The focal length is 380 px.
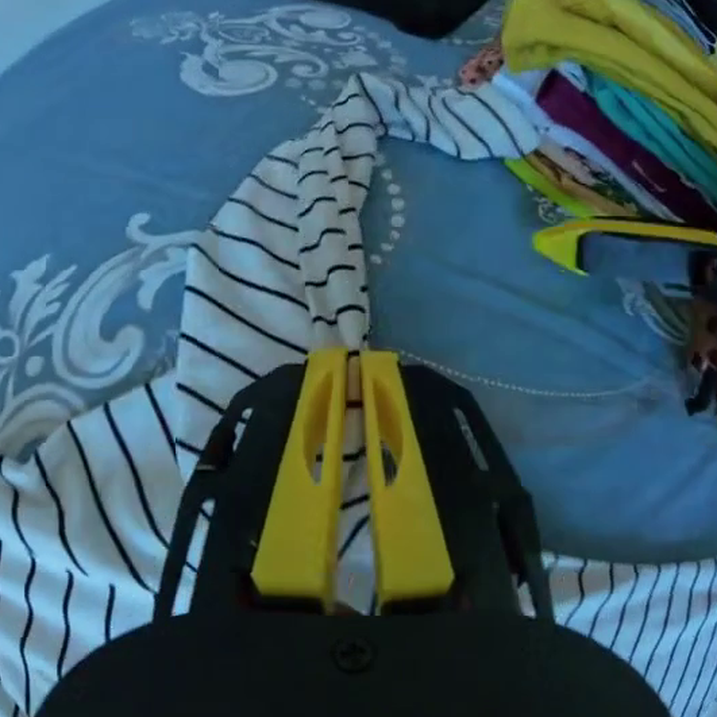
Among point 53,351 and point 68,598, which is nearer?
point 68,598

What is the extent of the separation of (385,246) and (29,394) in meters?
0.33

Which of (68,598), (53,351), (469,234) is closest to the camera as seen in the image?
(68,598)

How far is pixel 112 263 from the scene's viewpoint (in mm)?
282

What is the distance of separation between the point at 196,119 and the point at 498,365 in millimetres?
404

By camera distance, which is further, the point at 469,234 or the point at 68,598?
the point at 469,234

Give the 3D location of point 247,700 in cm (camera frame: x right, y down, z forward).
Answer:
(-1.6, 4.8, 3.9)

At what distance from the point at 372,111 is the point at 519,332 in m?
0.28

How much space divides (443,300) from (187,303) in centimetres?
20.6

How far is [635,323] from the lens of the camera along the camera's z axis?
35.4 cm

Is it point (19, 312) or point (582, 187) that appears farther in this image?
point (582, 187)

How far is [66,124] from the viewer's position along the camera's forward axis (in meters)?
0.32

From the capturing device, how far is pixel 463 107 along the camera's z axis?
372 mm

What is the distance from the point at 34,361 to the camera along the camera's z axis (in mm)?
244

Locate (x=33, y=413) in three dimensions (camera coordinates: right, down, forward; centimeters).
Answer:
(-25.6, 4.1, 23.0)

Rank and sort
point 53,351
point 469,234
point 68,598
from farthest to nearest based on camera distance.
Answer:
point 469,234
point 53,351
point 68,598

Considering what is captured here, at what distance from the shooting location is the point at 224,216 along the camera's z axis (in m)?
0.30

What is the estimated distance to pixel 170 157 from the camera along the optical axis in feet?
1.08

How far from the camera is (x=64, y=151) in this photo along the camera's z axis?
311 millimetres

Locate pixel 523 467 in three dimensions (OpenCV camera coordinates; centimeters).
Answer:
(13.1, 8.6, 27.7)

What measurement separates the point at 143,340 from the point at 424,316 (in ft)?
0.74

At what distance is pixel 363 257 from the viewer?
0.978 feet

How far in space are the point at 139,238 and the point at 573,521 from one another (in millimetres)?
443
